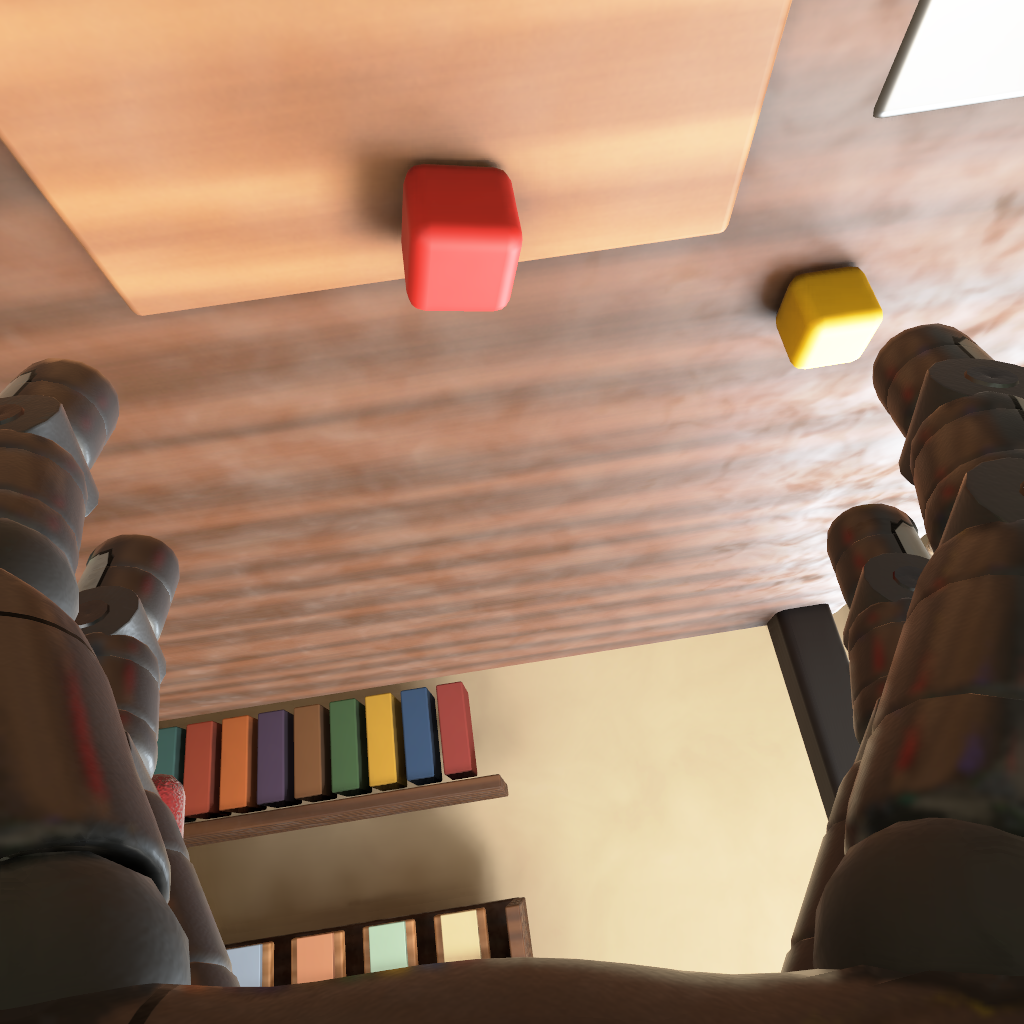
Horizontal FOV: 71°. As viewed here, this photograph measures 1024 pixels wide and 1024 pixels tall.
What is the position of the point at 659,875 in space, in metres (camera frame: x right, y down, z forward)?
(0.452, 1.114, 2.175)

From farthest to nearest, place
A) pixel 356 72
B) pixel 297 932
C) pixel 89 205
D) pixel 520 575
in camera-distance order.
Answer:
pixel 297 932
pixel 520 575
pixel 89 205
pixel 356 72

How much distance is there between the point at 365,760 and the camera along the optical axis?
1.977m

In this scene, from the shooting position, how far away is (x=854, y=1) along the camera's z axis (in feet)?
0.664

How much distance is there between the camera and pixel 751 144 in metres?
0.240

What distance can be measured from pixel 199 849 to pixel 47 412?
2.621m

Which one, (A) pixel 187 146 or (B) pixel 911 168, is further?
(B) pixel 911 168

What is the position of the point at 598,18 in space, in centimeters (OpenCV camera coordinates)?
(2.3, -13.0, 18.7)

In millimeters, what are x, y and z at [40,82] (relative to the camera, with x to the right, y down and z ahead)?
(-120, -110, 181)

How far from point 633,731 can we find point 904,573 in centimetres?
237.8

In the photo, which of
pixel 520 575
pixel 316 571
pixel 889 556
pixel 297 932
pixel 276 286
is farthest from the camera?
pixel 297 932

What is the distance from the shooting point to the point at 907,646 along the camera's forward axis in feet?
0.210

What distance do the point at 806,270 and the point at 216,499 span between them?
32.0cm

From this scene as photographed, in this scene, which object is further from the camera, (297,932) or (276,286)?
(297,932)

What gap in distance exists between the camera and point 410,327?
0.296 meters

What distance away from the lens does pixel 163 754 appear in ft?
6.355

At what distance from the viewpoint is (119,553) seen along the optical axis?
0.136 m

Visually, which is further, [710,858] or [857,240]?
[710,858]

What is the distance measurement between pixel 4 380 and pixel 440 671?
0.581 m

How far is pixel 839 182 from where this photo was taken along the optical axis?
0.260 meters

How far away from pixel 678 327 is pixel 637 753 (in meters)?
2.220

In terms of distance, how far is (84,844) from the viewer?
49 millimetres

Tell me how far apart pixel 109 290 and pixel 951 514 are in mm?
275
